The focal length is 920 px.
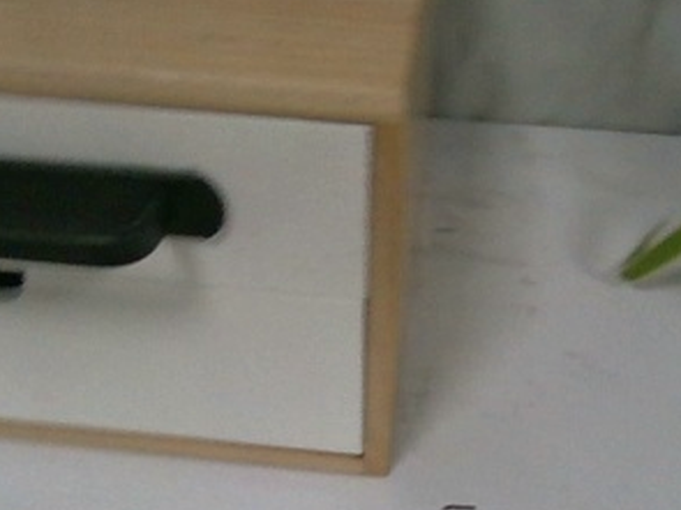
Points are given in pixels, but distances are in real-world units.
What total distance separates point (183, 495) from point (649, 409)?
0.806 ft

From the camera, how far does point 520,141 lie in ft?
2.21

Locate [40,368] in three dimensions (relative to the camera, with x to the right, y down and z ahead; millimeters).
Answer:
(-137, 52, 420)

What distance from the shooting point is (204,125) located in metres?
0.32

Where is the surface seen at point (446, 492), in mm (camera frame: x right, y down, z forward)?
(51, 115, 435)

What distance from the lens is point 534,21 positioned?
2.049ft

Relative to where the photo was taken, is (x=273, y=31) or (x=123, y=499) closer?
(x=273, y=31)

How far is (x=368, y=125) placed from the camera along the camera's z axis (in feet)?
1.02

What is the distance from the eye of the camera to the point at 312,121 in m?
0.31

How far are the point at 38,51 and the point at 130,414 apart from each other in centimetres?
18.1

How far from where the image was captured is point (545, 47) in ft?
2.09

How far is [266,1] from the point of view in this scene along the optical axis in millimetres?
358

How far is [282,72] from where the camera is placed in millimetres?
315

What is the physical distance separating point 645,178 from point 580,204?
5.8 centimetres

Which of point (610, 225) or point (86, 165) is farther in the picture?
point (610, 225)

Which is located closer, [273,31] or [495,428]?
[273,31]

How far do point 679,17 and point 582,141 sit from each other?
10.6cm

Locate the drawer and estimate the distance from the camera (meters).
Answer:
(280, 174), 0.329 meters
